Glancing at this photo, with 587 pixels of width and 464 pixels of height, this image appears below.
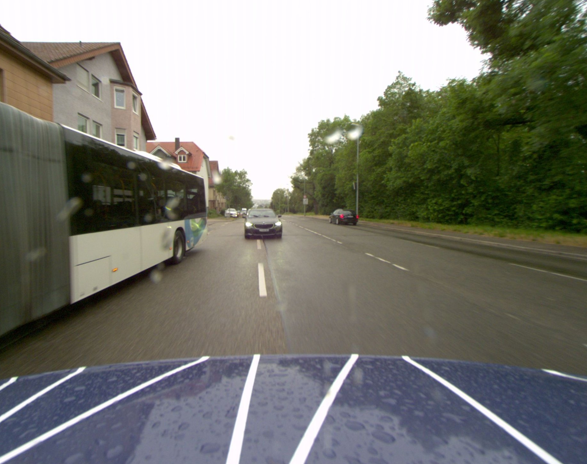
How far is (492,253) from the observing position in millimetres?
12283

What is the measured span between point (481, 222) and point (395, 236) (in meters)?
6.83

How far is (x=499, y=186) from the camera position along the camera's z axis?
18824 mm

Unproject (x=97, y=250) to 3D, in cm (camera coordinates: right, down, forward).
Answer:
(-307, 30, 421)

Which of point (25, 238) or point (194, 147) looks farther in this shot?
point (194, 147)

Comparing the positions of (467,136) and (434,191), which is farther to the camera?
(434,191)

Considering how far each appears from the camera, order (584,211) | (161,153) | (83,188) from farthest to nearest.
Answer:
(161,153) > (584,211) > (83,188)

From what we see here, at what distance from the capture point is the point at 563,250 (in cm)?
1235

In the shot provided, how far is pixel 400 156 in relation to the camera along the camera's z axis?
25.5 m

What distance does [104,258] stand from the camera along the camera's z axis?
4.35 metres

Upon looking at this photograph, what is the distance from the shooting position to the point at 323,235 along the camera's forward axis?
1774 centimetres

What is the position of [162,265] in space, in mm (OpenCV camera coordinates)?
(-3153, 803, 6670)

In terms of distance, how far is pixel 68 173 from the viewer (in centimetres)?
354

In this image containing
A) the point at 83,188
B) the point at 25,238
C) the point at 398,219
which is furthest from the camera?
the point at 398,219

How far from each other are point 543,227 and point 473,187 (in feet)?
14.3

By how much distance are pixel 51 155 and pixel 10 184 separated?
0.76 metres

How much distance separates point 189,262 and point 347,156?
3218 centimetres

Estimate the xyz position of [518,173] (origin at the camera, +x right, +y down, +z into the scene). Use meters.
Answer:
(11.89, -3.20, 17.02)

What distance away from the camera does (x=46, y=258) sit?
3276mm

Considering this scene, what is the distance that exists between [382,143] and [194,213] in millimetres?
23327

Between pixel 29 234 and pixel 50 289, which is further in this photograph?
pixel 50 289

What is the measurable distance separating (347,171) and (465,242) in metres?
22.5

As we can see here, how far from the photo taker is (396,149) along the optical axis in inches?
942
